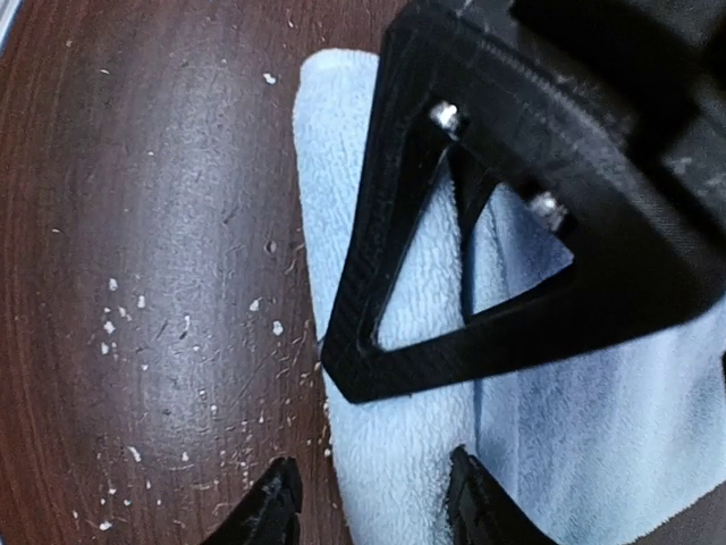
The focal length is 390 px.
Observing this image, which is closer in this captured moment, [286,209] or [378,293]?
[378,293]

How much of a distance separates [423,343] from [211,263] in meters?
0.076

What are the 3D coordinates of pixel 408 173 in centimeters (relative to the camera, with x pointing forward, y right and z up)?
(6.9, 0.7, 1.8)

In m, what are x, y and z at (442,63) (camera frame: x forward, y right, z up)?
(0.051, 0.011, 0.031)

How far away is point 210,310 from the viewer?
11.5 cm

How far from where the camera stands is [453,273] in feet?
0.276

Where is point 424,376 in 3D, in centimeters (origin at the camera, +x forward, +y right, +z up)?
(7.2, 1.1, -2.1)

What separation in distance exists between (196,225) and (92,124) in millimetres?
65

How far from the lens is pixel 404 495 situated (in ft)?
0.279

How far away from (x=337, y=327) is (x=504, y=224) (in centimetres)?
5.8

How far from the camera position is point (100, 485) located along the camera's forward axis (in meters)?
0.110

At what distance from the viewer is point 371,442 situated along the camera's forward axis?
0.291 ft

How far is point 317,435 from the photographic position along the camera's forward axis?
0.116 meters

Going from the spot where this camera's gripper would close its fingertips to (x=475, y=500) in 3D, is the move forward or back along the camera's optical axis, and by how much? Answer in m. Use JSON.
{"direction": "back", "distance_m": 0.024}

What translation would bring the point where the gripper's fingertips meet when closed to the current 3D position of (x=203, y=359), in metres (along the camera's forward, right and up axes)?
(0.022, -0.055, 0.026)

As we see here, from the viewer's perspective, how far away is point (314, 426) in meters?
0.116

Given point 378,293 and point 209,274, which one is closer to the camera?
point 378,293

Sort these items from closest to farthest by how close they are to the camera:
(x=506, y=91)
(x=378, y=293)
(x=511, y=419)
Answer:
1. (x=506, y=91)
2. (x=378, y=293)
3. (x=511, y=419)

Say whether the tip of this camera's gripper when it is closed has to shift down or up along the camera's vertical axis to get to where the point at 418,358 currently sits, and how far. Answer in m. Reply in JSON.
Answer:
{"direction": "up", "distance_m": 0.038}

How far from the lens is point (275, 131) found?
0.117 metres

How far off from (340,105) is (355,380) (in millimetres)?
64

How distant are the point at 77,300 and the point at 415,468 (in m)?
0.126

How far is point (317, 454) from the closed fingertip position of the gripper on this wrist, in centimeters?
3.1

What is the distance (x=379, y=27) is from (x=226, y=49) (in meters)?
0.056

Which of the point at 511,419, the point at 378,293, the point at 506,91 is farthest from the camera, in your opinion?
the point at 511,419

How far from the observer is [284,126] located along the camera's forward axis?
117 mm

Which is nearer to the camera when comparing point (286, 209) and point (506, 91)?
point (506, 91)
